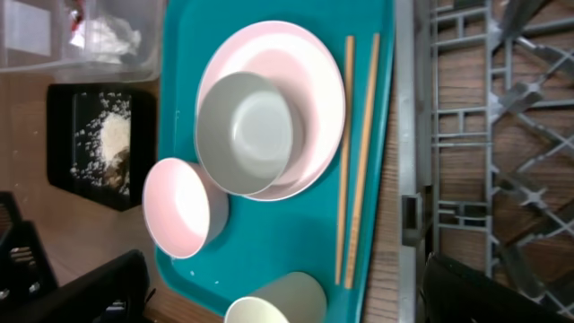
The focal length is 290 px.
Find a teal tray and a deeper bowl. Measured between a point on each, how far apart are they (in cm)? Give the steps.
Teal tray: at (275, 240), depth ≈ 32.9 cm
Deeper bowl: at (247, 126), depth ≈ 33.1 cm
Difference in the image plane ≈ 13.3 cm
Depth difference = 33.1 − 32.9 = 0.2 cm
Distance = √(difference in the image plane² + depth difference²) = √(13.3² + 0.2²) = 13.3 cm
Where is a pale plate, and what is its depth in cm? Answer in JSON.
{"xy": [272, 49], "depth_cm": 30.5}
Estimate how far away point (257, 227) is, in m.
0.34
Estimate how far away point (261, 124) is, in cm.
32.2
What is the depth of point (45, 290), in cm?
27.4
